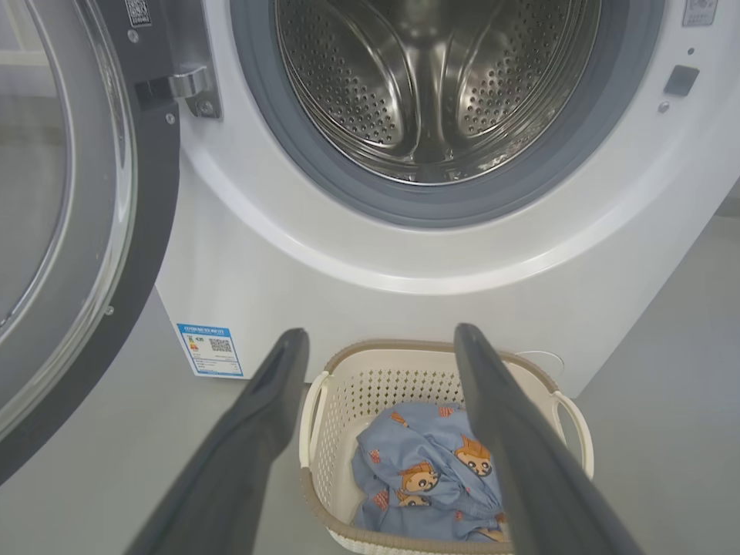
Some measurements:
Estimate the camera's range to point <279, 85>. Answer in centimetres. 30.0
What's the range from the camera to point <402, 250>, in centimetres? 41.0
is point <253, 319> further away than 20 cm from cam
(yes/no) yes
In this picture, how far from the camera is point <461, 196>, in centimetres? 36.9
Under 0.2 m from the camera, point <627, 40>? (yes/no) no
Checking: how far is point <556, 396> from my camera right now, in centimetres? 42.5
